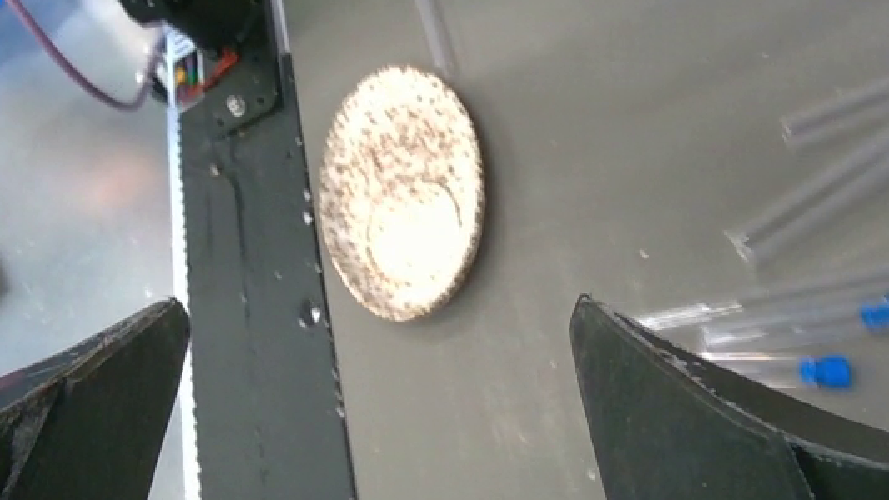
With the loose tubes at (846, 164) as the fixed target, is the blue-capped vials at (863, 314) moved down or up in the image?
Up.

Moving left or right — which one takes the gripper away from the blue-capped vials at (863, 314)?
Left.

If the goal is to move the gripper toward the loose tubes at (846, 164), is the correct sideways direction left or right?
Right.

